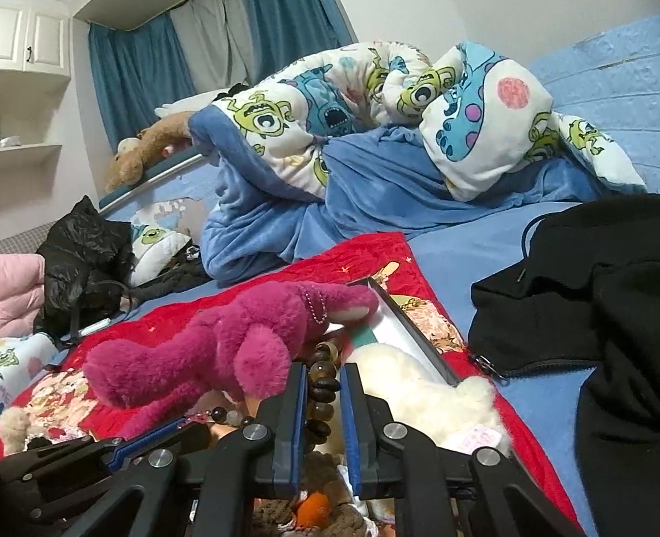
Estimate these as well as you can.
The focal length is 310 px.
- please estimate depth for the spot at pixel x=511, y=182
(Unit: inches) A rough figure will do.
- Approximately 23 inches.
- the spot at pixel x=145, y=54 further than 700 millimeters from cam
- yes
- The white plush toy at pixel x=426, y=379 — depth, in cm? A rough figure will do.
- That's 13 centimeters.
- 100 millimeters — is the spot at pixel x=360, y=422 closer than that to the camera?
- yes
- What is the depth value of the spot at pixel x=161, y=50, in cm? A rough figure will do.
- The spot at pixel x=161, y=50 sits about 155 centimeters away.
